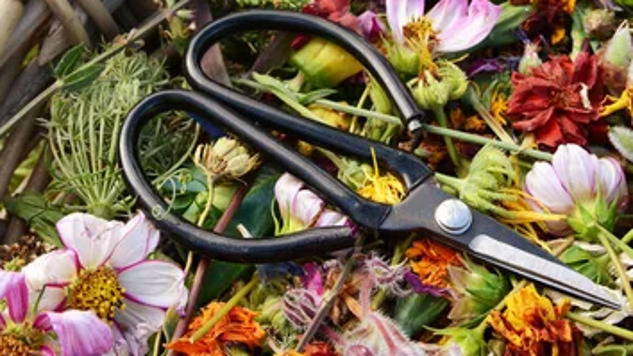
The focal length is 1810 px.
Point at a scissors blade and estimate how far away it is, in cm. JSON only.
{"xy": [490, 242], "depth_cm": 58.1}
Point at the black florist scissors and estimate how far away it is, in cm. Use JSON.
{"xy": [328, 186], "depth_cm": 59.1}
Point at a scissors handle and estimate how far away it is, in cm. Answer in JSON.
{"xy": [263, 147], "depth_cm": 60.5}
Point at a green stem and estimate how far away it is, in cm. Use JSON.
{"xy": [113, 50], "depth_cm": 62.9}
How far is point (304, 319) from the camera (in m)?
0.567
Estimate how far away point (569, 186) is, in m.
0.588
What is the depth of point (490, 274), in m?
0.583
